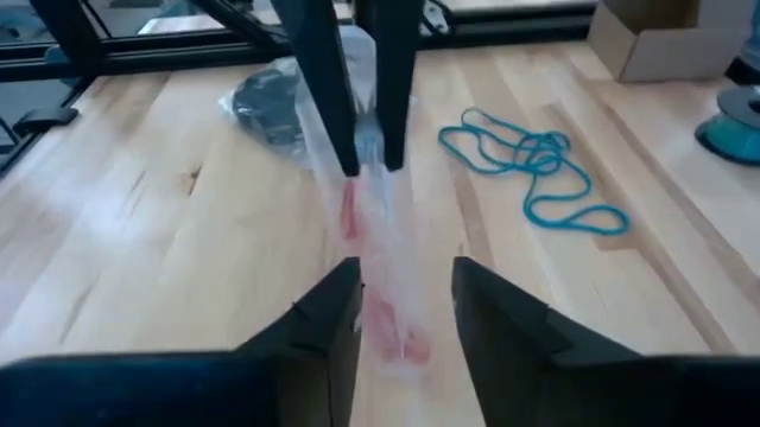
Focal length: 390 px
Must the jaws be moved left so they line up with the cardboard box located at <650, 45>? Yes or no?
no
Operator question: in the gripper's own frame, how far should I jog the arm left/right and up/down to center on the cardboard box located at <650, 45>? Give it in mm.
258 millimetres right, 77 millimetres up
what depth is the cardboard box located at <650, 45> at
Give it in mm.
378 millimetres
